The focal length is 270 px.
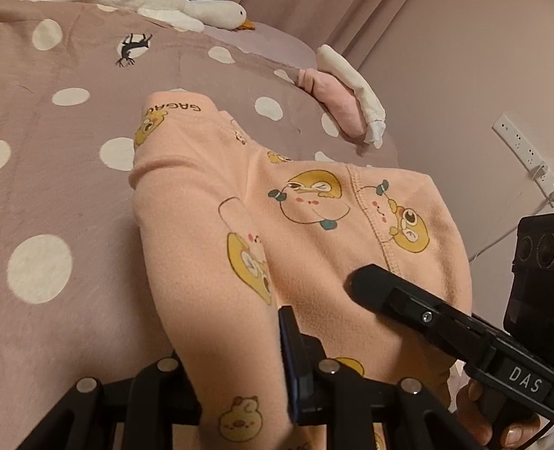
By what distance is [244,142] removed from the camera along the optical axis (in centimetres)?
14.9

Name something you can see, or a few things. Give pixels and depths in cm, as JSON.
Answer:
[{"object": "small peach garment", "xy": [296, 230], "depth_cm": 13.2}]

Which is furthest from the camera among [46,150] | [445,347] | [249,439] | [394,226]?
[46,150]

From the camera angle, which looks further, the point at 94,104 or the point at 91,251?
the point at 94,104

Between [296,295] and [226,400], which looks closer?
[226,400]

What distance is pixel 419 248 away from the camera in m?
0.127

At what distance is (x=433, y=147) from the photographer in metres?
1.063

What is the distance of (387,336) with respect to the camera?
112mm

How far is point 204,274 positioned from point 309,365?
4.3cm

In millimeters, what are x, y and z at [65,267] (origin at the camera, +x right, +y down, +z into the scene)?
(-180, 33, 180)

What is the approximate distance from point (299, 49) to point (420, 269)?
1202 millimetres

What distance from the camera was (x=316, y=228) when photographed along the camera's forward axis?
0.131 meters

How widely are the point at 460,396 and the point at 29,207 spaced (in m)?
0.396

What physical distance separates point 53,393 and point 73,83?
0.468 m

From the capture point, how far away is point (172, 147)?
10.5cm

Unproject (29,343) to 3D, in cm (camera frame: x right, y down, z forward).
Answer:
(-18.4, 8.6, 12.5)

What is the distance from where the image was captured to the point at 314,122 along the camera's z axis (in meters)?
0.629

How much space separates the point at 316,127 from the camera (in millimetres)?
626
